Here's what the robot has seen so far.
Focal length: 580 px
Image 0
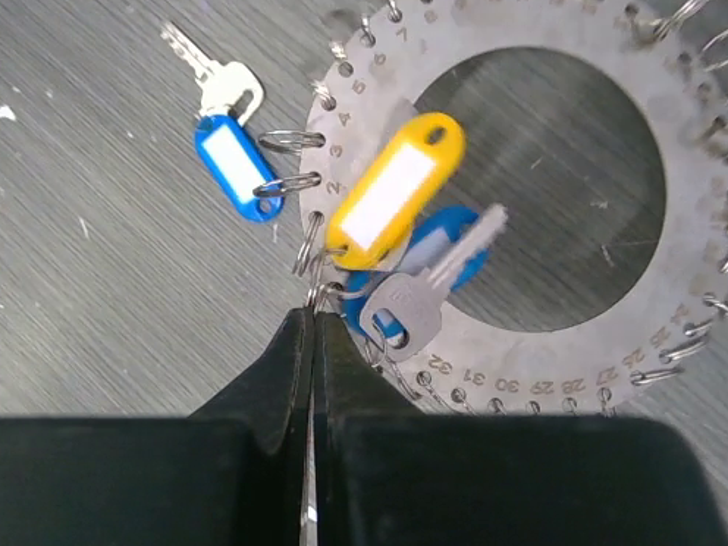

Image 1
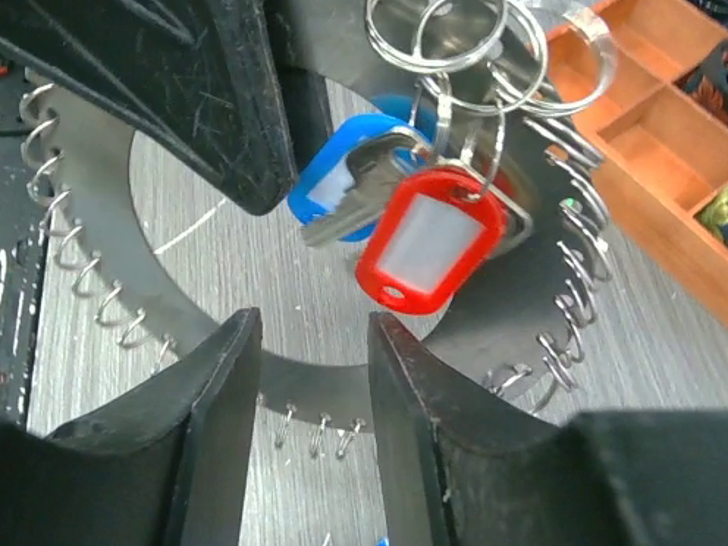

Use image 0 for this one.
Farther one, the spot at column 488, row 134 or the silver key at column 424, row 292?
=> the spot at column 488, row 134
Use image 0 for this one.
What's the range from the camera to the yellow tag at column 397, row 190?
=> around 14.6 cm
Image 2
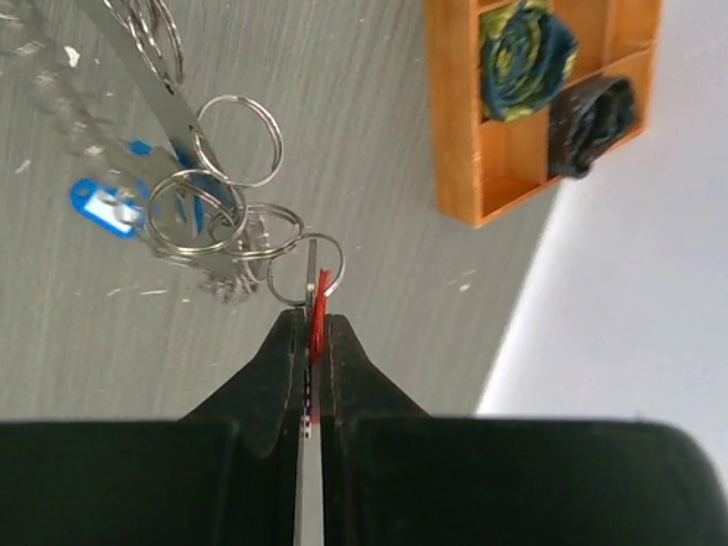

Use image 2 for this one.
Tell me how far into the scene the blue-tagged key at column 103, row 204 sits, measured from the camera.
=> around 32.9 cm
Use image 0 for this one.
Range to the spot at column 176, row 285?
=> around 25.2 cm
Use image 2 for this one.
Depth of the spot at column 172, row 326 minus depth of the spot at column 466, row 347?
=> around -25.2 cm
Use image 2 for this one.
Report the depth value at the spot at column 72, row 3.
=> around 28.3 cm
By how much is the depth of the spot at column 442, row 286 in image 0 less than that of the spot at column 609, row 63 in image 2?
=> 36.7 cm
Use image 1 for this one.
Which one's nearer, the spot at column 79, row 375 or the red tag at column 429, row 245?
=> the red tag at column 429, row 245
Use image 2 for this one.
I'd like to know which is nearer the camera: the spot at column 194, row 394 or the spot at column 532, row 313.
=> the spot at column 194, row 394
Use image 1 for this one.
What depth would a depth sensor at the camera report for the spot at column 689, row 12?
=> around 48.2 cm
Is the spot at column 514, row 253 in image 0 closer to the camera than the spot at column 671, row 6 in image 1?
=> yes
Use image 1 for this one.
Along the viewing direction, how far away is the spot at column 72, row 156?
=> around 14.4 cm
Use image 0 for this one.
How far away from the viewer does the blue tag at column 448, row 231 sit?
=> around 17.3 cm
